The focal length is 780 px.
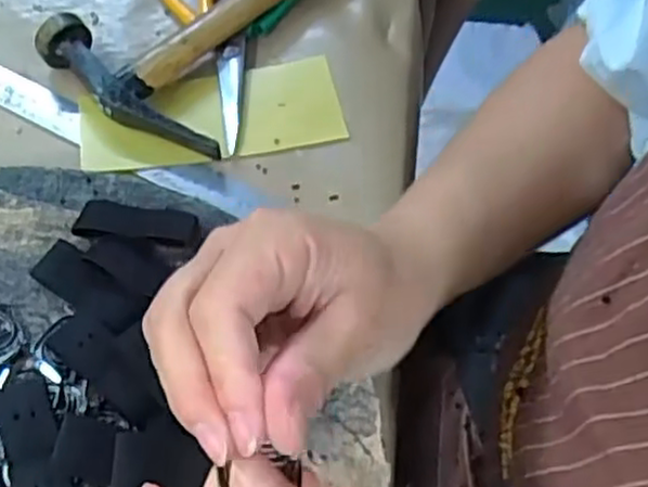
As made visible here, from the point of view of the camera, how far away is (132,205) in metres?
0.41

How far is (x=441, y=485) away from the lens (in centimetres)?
39.3

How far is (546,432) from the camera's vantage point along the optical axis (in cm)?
31.0

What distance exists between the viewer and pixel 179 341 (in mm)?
230

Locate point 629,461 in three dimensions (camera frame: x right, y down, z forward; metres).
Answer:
(0.097, 0.070, 0.264)

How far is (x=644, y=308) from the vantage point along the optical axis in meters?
0.27

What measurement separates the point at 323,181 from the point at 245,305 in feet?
0.73

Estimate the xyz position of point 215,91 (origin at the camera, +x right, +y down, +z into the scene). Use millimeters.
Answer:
(-69, -94, 474)

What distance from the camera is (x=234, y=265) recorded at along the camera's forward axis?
23.9 cm

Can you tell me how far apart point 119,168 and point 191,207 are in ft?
0.20

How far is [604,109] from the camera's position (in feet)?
1.25

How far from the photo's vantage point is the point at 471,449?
39.8cm

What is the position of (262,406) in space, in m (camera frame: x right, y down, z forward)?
(-0.018, 0.046, 0.220)

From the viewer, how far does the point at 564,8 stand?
154.9 centimetres

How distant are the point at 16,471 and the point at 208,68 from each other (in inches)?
10.65

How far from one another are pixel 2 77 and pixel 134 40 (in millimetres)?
90

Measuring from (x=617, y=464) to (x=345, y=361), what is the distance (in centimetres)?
9.9
